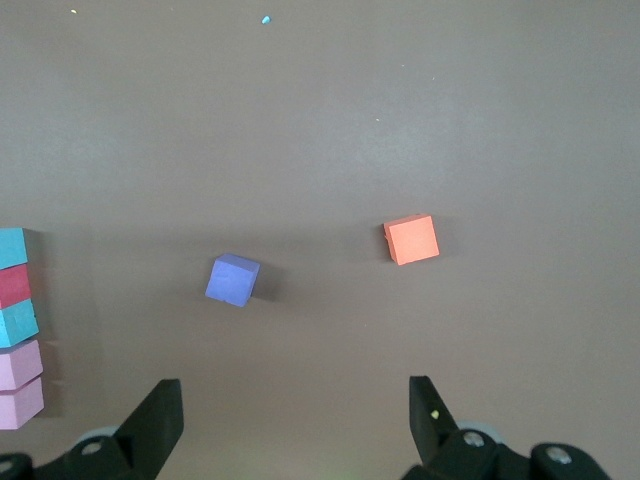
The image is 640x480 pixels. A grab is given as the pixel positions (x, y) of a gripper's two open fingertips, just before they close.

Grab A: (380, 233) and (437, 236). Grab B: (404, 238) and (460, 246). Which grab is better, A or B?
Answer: A

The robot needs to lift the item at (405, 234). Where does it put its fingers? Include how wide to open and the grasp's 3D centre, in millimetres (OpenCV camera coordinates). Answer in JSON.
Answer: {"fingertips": [[382, 244], [436, 230]], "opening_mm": 83, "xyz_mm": [132, -6, 585]}

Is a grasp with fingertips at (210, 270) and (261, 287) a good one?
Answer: Yes

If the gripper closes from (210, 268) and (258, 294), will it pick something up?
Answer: Yes

